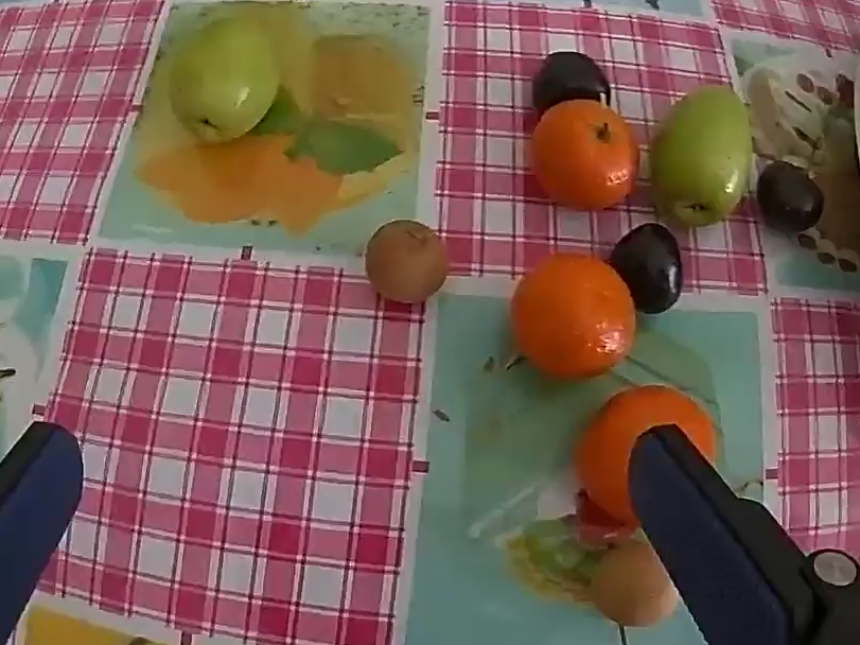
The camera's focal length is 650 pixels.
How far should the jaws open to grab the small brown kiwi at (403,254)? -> Probably around 0.024 m.
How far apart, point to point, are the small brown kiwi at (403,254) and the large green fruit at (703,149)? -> Somewhere around 0.102 m.
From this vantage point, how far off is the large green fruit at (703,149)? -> It's 0.184 m away.
